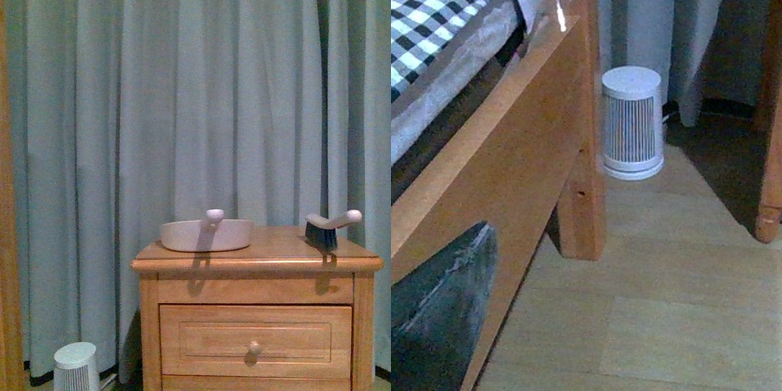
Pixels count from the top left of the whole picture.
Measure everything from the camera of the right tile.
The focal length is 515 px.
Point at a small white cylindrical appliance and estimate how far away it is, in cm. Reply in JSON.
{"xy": [632, 121], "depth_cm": 93.5}
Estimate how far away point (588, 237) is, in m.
0.784
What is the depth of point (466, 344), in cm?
9.5
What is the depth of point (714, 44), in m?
1.078
